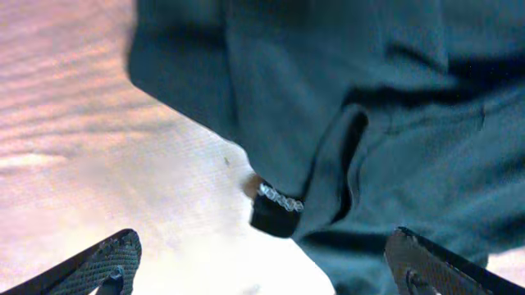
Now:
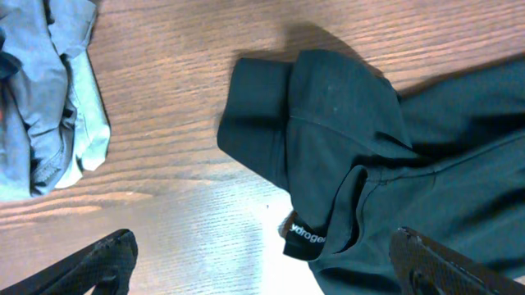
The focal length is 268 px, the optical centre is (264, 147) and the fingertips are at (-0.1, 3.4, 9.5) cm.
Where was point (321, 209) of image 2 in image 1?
[296, 172]
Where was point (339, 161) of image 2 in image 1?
[321, 98]
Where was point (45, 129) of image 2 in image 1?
out of view
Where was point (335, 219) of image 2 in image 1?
[317, 186]
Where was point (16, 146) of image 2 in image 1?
out of view
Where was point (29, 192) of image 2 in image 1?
out of view
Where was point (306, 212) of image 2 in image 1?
[272, 178]
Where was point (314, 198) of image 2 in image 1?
[283, 158]
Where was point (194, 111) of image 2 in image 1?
[84, 24]
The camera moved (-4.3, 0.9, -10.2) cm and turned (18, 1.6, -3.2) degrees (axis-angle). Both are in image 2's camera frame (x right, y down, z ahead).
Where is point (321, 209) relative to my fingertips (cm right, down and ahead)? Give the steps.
Same point in image 1: (296, 172)
Lens distortion: small
With the camera's turn undone = (296, 172) rotated by (-18, -1.6, 3.2) degrees = (287, 264)
Disparity in y = 264 − 209 = 55 px
Pixels from centre = 264 − 147 = 117 px
Depth = (focal length × move down − pixels from centre × move ahead) / disparity = (268 × 0.9 − 117 × (-10.2)) / 55 = (241.2 − (-1193.4)) / 55 = 1434.6 / 55 = 26.1 cm
Right of the camera = (x − centre x) × depth / focal length = (321 − 264) × 26.1 / 268 = 5.6 cm
Down from the camera = (y − centre y) × depth / focal length = (209 − 147) × 26.1 / 268 = 6.0 cm
Offset = (right, down, depth) − fingertips = (5.6, 6.0, 26.1) − (-0.1, 3.4, 9.5) = (5.7, 2.6, 16.6) cm
Between the fingers? no
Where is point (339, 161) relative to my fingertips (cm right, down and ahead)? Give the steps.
Same point in image 1: (321, 98)
Lens distortion: small
With the camera's turn undone = (321, 98) rotated by (-18, -1.6, 3.2) degrees = (313, 186)
Disparity in x = 313 − 339 = -26 px
Pixels from centre = 313 − 264 = 49 px
Depth = (focal length × move right − pixels from centre × move ahead) / disparity = (268 × (-4.3) − 49 × (-10.2)) / (-26) = (-1152.4 − (-499.8)) / (-26) = -652.6 / (-26) = 25.1 cm
Right of the camera = (x − centre x) × depth / focal length = (339 − 264) × 25.1 / 268 = 7.0 cm
Down from the camera = (y − centre y) × depth / focal length = (161 − 147) × 25.1 / 268 = 1.3 cm
Offset = (right, down, depth) − fingertips = (7.0, 1.3, 25.1) − (-0.1, 3.4, 9.5) = (7.1, -2.1, 15.6) cm
Between the fingers? no
